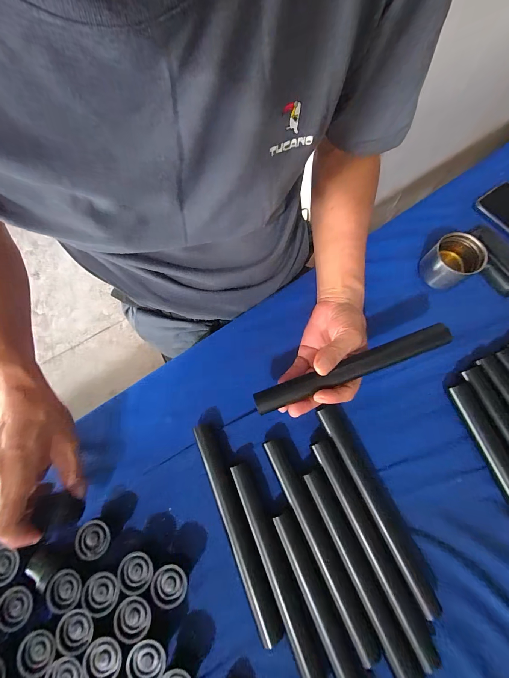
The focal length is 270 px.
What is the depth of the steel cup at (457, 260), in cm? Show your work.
Edges: (420, 276), (482, 243)
Actual size ~ 9.6 cm
Size in the image = sqrt((482 - 420)**2 + (276 - 243)**2) = 70 px
Distance from the camera = focal length * actual size / size in the image = 270 * 9.6 / 70 = 37.0 cm
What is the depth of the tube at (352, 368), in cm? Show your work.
Edges: (255, 406), (449, 330)
Actual size ~ 23.0 cm
Size in the image = sqrt((449 - 255)**2 + (406 - 330)**2) = 208 px
Distance from the camera = focal length * actual size / size in the image = 270 * 23.0 / 208 = 29.9 cm
